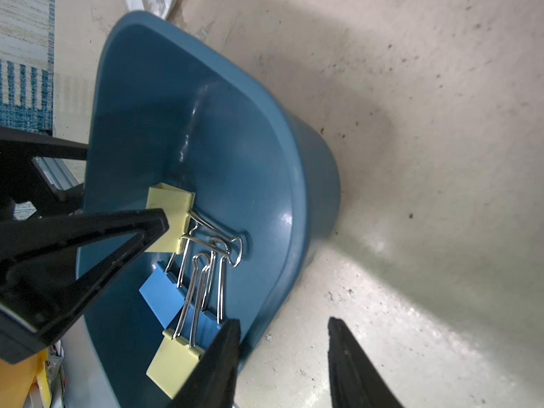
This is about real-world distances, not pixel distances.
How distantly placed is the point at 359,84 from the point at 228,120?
0.294ft

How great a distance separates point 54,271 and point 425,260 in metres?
0.179

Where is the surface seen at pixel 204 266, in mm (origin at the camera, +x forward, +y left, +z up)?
(195, 54, -48)

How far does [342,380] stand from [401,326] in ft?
0.195

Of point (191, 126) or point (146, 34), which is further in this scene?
point (191, 126)

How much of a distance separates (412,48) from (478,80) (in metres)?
0.030

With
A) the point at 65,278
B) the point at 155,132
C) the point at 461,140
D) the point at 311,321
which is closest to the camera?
the point at 461,140

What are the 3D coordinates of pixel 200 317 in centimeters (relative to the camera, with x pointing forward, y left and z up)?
(19.3, 5.7, -8.5)

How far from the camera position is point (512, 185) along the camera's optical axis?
0.087 m

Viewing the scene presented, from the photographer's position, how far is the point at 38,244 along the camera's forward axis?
0.102m

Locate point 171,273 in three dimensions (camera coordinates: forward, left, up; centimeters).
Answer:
(21.9, 9.0, -5.8)

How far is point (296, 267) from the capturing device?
0.076 meters

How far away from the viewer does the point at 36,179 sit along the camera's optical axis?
6.26 inches

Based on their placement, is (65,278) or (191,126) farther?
(191,126)

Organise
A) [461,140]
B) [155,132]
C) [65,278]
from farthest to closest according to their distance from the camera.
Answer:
[155,132], [65,278], [461,140]

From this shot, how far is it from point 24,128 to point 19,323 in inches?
21.38

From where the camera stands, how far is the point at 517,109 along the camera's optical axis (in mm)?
84

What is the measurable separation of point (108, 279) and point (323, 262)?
0.395 ft

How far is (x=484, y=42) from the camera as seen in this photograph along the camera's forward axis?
88mm

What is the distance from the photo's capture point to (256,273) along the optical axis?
0.167 m

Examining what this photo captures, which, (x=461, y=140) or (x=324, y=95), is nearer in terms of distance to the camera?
(x=461, y=140)

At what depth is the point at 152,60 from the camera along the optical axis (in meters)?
0.145

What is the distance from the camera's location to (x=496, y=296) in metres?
0.094
